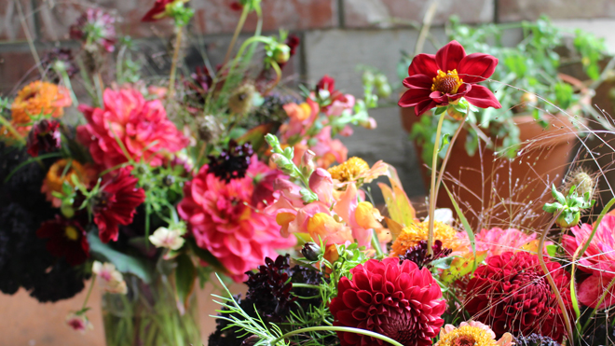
How far do you reckon the flower stem near x=433, y=186 is from the glass vase near x=152, y=341? In centimetres, please. Leave out the unit. 53.7
Which is nearer to the camera, would you say: the surface at x=295, y=276 or the glass vase? surface at x=295, y=276
In this image, which is closer: the flower stem near x=433, y=186 or the surface at x=225, y=197? flower stem near x=433, y=186
Where along the depth axis is the surface at x=188, y=160, counting from the camera? In centimetres, please. Leave out the unit. 104.8
How far are the surface at x=26, y=220 and the surface at x=225, y=197 from each other? In centimetres, please. Leave out the unit. 23.4
50 cm: is the surface at x=26, y=220 farther than that from the camera? Yes or no? Yes.
